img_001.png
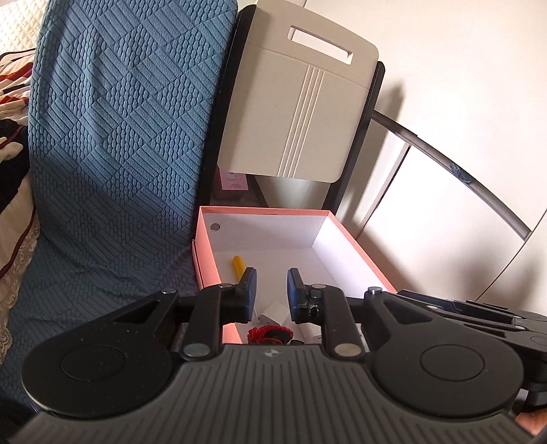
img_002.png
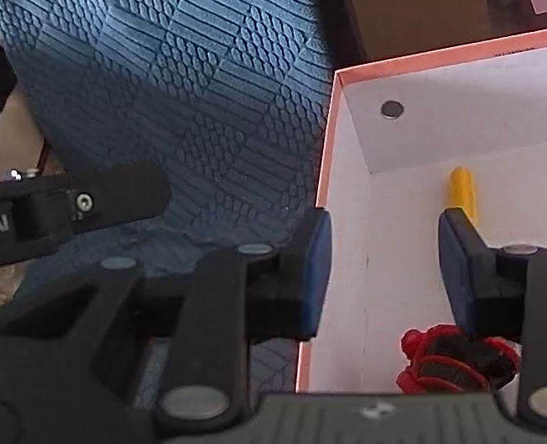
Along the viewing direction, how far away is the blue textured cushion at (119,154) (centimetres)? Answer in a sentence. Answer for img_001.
I'd estimate 38.6cm.
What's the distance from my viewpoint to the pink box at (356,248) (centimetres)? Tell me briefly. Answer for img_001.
Estimated at 52.0cm.
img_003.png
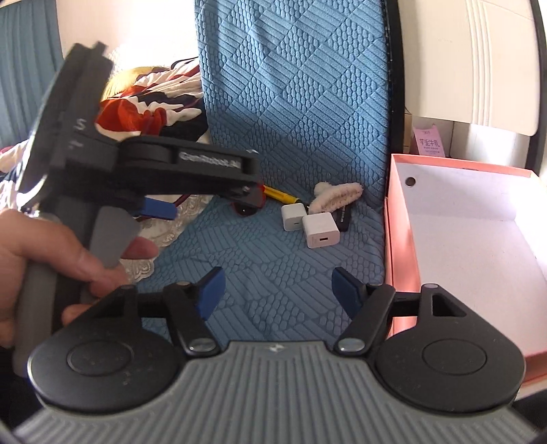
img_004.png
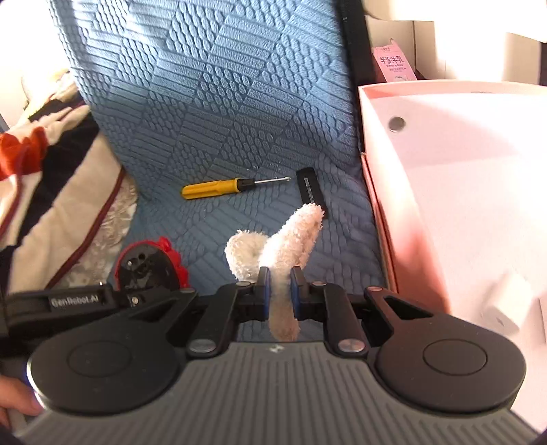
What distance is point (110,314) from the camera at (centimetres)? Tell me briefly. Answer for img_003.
Roughly 6.6cm from the viewpoint.
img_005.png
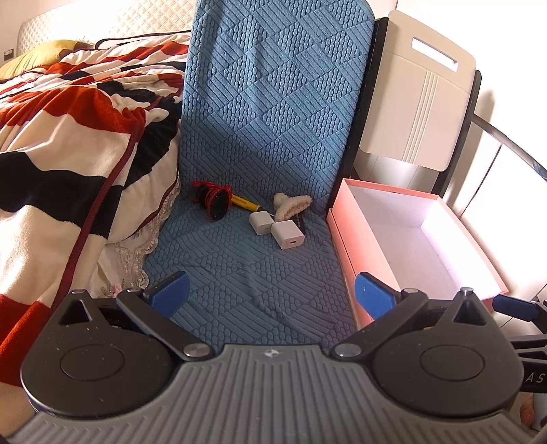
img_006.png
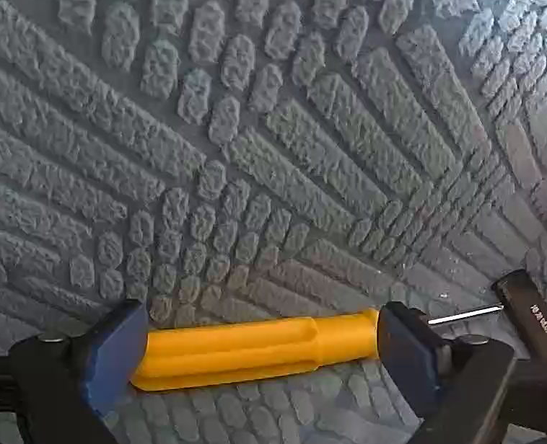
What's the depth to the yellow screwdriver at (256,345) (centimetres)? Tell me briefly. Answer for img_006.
About 15.9cm from the camera.
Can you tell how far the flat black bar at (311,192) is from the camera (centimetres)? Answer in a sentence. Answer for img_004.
The flat black bar at (311,192) sits about 29.4cm away.
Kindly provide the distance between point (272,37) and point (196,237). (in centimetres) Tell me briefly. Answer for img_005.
Straight line: 41.5cm.
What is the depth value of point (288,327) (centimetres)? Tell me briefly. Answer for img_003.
Roughly 28.0cm.
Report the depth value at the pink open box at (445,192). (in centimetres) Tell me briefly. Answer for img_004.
About 24.4cm.
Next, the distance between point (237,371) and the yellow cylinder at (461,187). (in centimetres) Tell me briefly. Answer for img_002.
Approximately 46.1cm.
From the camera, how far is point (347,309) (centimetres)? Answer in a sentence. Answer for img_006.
Its depth is about 18.8cm.
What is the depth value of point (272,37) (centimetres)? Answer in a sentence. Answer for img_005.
Point (272,37) sits about 41.4cm away.
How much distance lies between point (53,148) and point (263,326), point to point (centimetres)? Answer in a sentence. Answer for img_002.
That's roughly 64.5cm.
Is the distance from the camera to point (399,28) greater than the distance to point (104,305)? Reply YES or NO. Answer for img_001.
YES.
